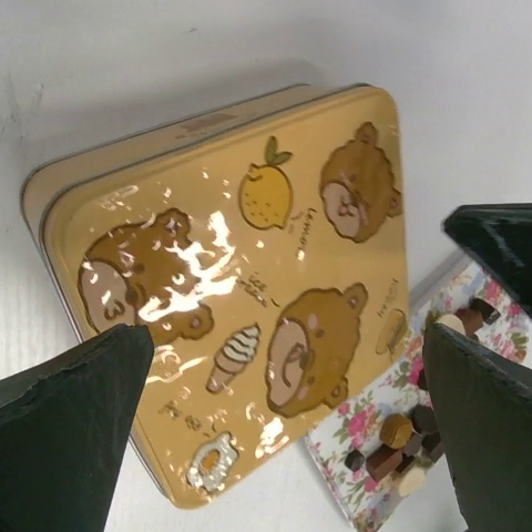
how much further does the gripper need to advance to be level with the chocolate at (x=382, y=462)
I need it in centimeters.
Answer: 7 cm more.
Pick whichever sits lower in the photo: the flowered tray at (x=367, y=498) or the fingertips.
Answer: The flowered tray at (x=367, y=498) is lower in the photo.
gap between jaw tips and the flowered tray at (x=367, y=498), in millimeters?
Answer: Distance is 399 mm.
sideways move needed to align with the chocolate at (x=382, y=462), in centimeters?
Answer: Roughly 9 cm to the right for the chocolate at (x=382, y=462).
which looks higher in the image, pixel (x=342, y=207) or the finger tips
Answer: In the image, pixel (x=342, y=207) appears higher than the finger tips.
